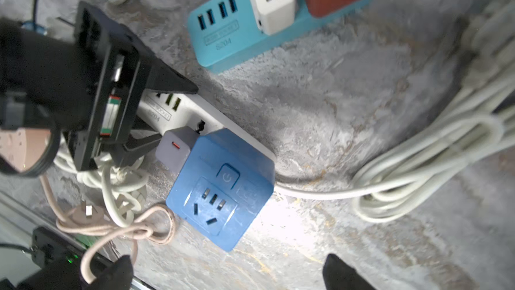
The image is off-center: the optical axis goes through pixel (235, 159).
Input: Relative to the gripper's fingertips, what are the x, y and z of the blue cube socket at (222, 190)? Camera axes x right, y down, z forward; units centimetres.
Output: (-0.7, -2.9, 3.9)
